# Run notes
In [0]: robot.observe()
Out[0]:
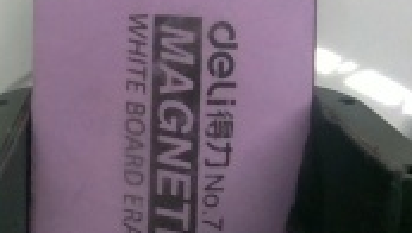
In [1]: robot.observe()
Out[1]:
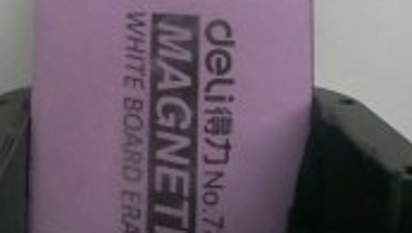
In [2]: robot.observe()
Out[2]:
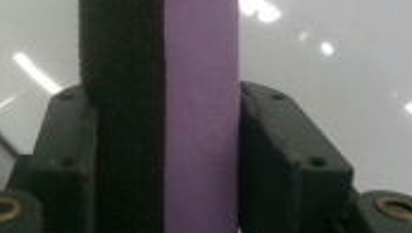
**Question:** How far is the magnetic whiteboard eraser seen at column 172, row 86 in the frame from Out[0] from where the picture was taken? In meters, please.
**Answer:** 0.084

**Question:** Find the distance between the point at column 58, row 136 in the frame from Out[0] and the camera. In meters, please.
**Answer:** 0.082

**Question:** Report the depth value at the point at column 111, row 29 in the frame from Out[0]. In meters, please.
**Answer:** 0.081

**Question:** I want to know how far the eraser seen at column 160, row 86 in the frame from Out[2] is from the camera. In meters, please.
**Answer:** 0.088

